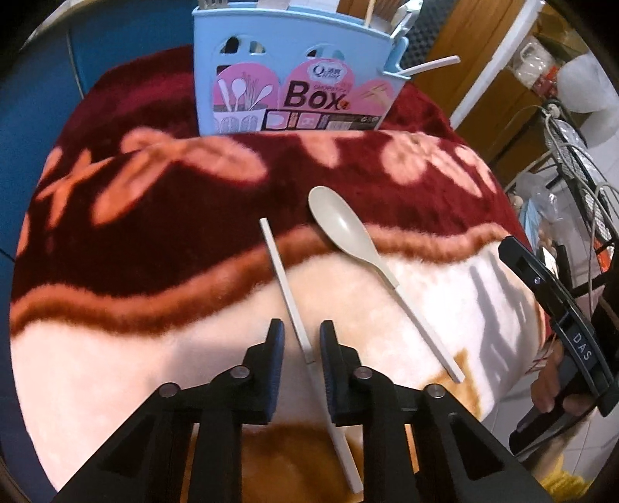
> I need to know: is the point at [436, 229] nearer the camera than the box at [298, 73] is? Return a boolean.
False
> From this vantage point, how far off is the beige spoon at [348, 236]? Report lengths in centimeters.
Approximately 14.5 centimeters.
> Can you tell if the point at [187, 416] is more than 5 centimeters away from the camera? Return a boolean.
True
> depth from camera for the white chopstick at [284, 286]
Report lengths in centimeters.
Approximately 13.0 centimeters.
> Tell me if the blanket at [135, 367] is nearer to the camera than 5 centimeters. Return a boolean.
False
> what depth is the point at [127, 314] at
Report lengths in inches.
Approximately 4.2 inches.
